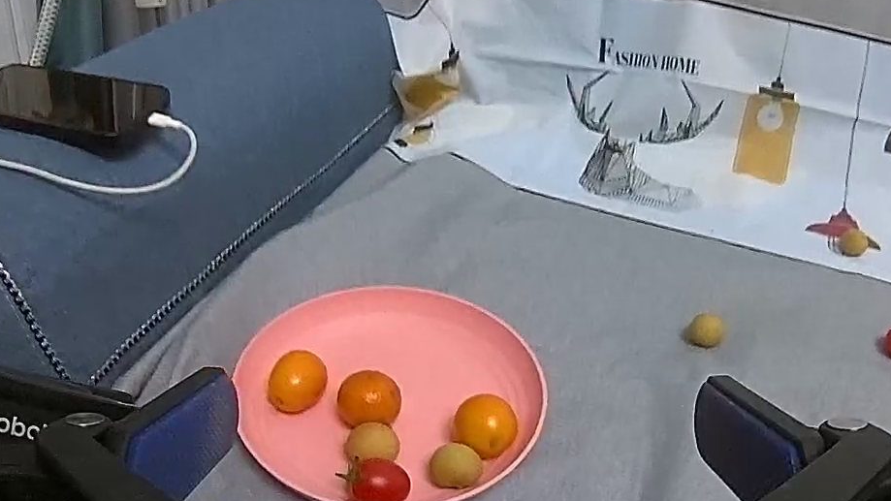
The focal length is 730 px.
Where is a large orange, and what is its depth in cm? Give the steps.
Position in the image: (368, 396)
Endpoints: (336, 400), (400, 395)
Apparent size = √((400 - 336)² + (400 - 395)²) = 64 px
Physical size ≈ 3.9 cm
Depth = focal length × physical size / apparent size = 730 × 3.9 / 64 = 44.5 cm
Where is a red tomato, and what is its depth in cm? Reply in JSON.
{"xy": [379, 484], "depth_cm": 38.0}
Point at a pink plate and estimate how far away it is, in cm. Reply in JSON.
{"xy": [444, 348], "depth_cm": 50.5}
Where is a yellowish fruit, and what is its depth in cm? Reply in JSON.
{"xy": [703, 330], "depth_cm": 52.8}
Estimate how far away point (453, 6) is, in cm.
78.7
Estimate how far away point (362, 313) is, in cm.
52.6
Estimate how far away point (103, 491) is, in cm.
7.1
